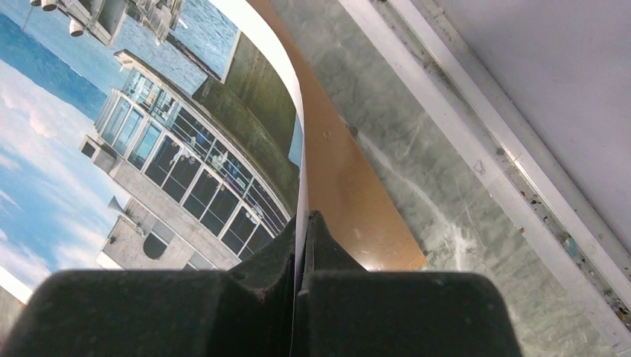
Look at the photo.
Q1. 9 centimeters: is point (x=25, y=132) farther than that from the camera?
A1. Yes

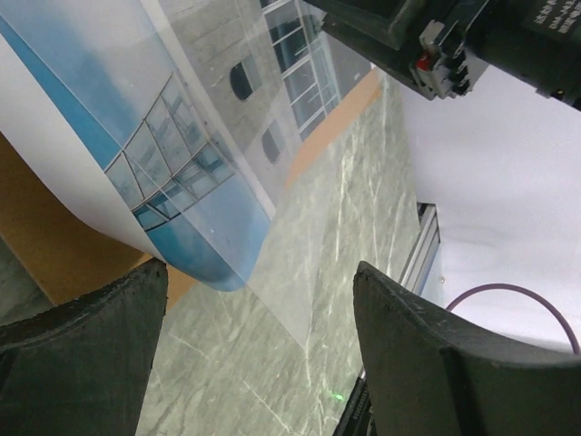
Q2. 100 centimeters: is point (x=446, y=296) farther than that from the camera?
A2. No

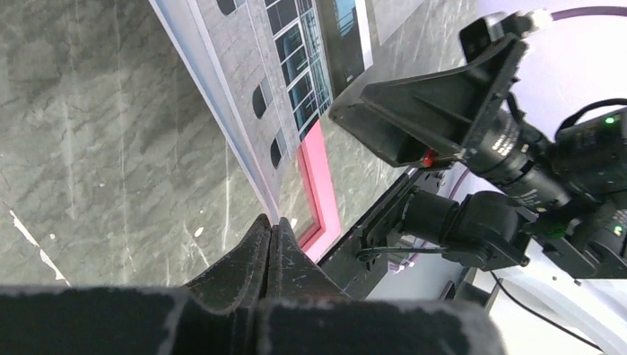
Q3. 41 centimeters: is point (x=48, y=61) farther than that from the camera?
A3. No

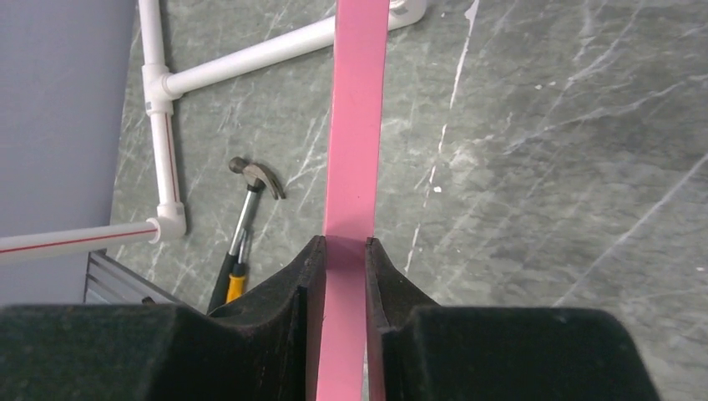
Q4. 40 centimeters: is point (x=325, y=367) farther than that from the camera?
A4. No

